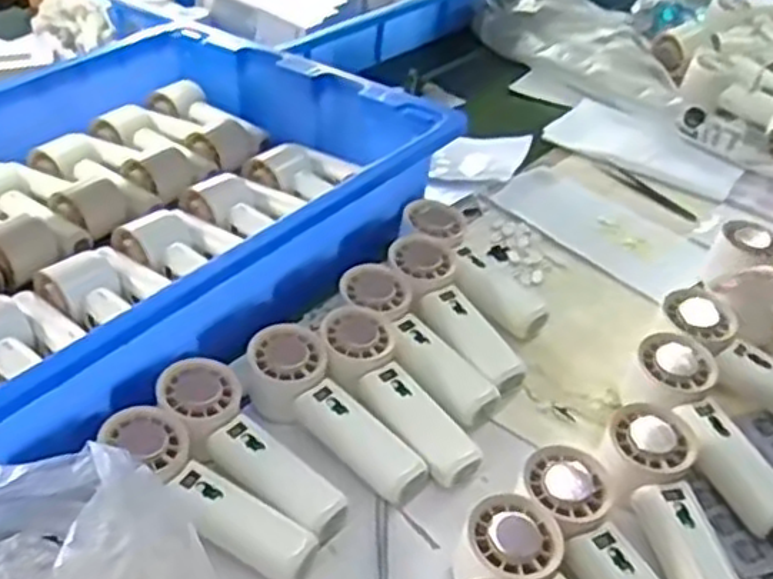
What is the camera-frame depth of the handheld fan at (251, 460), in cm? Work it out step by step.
Edges: (170, 365), (325, 538)
Real size across the line of sight ≈ 15.4 cm
Apparent size = √((325 − 170)² + (538 − 365)²) = 232 px
Focal length ≈ 850 px
Distance from the camera = focal length × real size ÷ apparent size = 850 × 15.4 ÷ 232 = 56.4 cm
